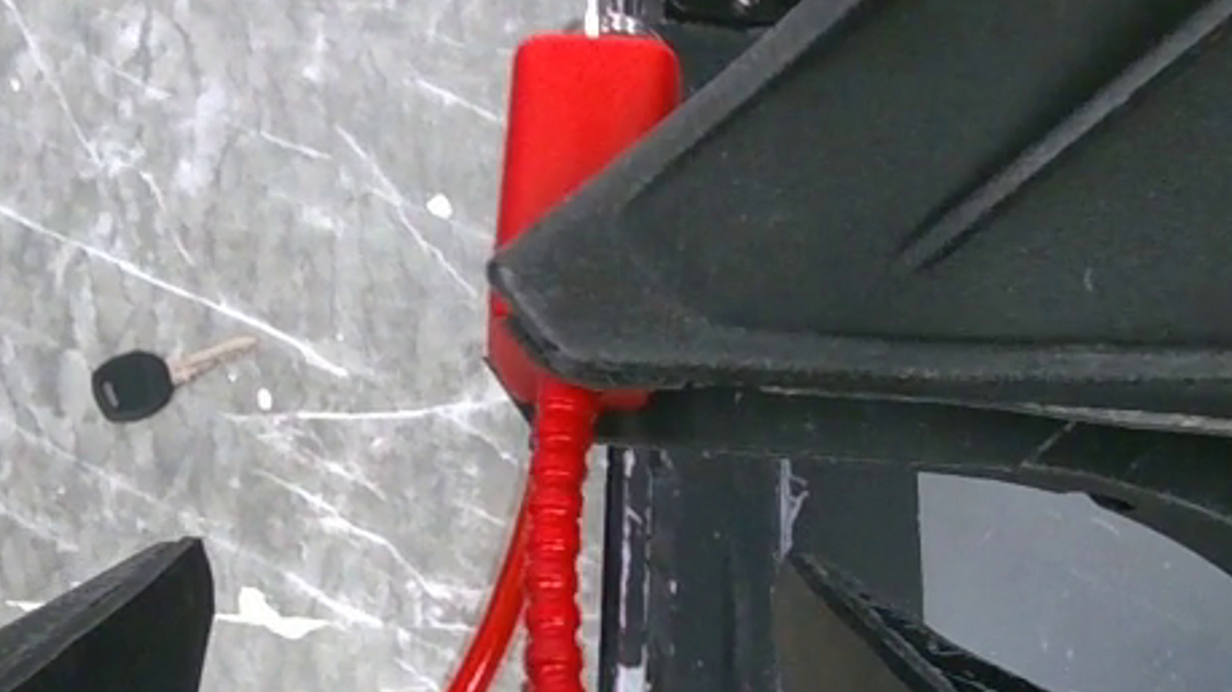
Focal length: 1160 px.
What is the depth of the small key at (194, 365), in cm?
43.2
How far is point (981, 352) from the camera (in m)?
0.102
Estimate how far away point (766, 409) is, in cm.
13.9
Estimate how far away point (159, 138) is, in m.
0.473
